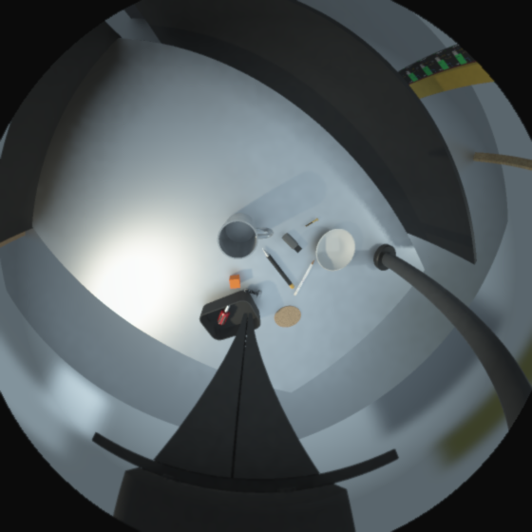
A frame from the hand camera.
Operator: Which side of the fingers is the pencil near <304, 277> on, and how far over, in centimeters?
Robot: 13.3 to the right
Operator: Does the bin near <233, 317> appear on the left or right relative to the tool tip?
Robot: left
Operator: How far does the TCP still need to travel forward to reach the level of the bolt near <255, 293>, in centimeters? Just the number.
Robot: 32.6
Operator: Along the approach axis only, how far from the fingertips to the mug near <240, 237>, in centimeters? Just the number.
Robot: 32.6
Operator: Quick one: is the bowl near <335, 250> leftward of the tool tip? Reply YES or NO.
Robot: NO
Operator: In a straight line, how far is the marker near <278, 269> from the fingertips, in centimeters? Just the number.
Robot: 34.5
